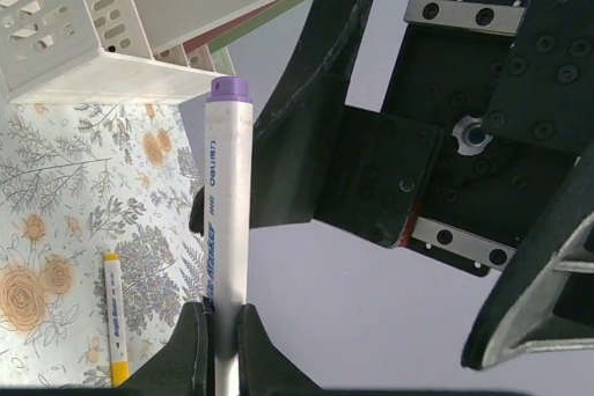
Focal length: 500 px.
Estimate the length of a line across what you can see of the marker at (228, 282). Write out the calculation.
True span ≈ 1.2 cm
Endpoints: (205, 281), (246, 283)
Span in the image = √((246 - 205)² + (283 - 281)²) = 41 px
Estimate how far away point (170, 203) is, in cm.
58.0
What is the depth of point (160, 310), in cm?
49.5
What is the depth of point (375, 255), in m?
0.700
